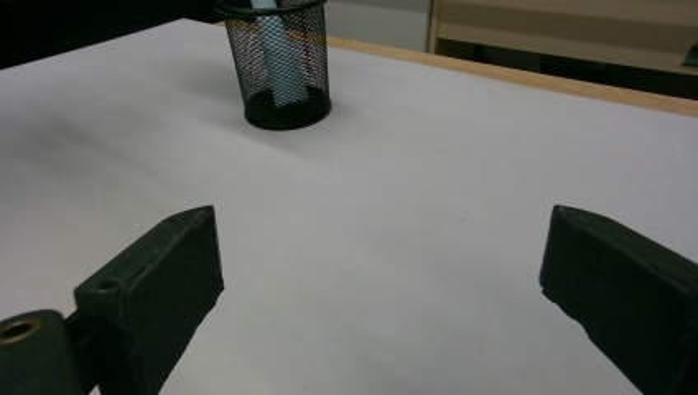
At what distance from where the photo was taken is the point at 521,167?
0.870ft

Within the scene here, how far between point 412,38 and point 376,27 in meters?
0.174

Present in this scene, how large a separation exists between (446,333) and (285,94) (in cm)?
22.4

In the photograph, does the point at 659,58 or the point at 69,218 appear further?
the point at 659,58

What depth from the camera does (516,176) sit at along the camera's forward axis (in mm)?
256

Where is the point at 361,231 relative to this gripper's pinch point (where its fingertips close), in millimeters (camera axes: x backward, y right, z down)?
(-108, -1, 12)

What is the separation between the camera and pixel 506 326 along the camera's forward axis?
0.170 metres

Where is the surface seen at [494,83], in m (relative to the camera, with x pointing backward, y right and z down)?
(-0.380, 0.157, -0.123)

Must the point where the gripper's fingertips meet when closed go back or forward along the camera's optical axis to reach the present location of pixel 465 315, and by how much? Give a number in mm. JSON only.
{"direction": "forward", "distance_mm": 63}

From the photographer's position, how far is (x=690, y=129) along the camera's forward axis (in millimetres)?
298

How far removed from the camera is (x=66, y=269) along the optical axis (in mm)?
204

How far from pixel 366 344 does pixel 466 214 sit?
10.9 cm

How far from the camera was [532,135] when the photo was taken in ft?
0.975

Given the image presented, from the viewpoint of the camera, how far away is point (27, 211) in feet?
0.801

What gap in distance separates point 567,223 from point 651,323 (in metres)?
0.025

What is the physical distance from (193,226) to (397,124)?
0.263 meters

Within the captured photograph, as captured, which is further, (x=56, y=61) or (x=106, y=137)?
(x=56, y=61)

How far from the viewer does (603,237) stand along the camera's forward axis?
74 mm

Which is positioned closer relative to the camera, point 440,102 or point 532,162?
point 532,162

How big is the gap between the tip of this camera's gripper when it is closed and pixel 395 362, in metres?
0.081

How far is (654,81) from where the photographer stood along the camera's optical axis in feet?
4.862

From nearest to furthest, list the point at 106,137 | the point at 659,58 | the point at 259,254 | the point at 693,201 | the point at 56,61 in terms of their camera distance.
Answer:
the point at 259,254
the point at 693,201
the point at 106,137
the point at 56,61
the point at 659,58

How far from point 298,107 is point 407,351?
0.221 meters

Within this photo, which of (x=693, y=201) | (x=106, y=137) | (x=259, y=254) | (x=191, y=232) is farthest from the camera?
(x=106, y=137)

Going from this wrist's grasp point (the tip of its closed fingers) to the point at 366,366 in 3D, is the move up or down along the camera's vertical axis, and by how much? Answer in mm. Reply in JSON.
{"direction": "down", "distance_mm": 66}

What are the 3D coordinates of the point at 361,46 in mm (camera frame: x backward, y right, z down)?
(-533, 21, -226)

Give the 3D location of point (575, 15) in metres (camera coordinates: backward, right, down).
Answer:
(-1.140, 0.733, -0.588)
